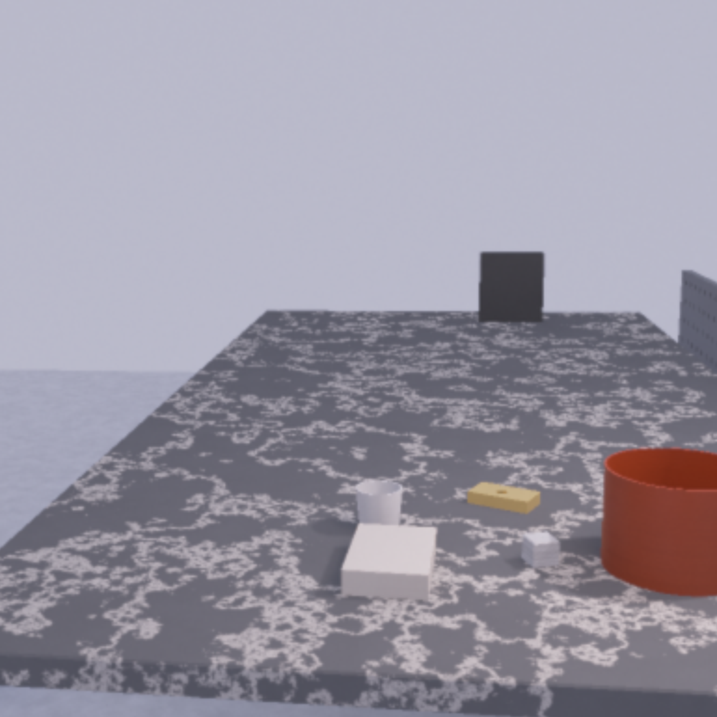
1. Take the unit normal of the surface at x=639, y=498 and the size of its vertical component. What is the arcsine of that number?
0 deg
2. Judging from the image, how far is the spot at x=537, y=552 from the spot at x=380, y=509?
17 cm
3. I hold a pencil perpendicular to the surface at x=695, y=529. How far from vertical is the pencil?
90 deg
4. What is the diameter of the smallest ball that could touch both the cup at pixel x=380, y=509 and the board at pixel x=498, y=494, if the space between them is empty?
11 cm
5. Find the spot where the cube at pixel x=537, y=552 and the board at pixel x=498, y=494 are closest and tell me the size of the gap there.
12 cm
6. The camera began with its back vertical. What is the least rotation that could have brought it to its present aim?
11 deg
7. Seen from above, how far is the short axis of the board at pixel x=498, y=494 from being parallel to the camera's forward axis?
30 deg
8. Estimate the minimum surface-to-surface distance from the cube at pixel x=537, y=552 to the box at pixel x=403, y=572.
8 cm
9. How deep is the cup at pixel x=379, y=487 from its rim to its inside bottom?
4 cm
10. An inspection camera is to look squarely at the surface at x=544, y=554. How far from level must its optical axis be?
1 deg
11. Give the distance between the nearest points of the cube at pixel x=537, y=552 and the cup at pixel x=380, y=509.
14 cm
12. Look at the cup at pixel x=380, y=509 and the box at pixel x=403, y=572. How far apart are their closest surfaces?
3 cm
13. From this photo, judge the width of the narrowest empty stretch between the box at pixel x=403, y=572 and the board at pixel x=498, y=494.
15 cm
